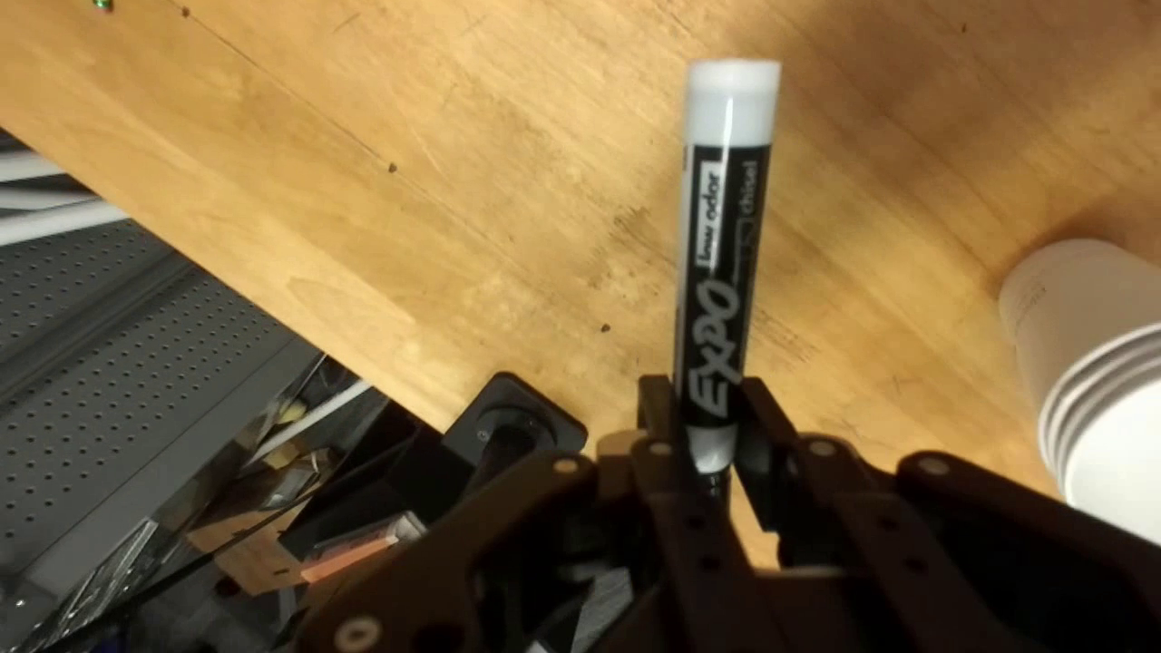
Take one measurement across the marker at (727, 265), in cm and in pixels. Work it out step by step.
Real span ~ 1.6 cm
Opposite edges: (678, 260), (755, 269)
Span in the image = sqrt((755 - 678)**2 + (269 - 260)**2) = 78 px
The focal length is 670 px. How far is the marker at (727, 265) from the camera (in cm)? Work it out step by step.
Depth = focal length * real span / span in the image = 670 * 1.6 / 78 = 13.7 cm
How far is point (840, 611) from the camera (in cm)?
8.8
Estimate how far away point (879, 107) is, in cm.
30.6
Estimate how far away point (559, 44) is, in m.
0.323
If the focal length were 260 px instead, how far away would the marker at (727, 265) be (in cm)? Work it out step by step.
Depth = focal length * real span / span in the image = 260 * 1.6 / 78 = 5.3 cm
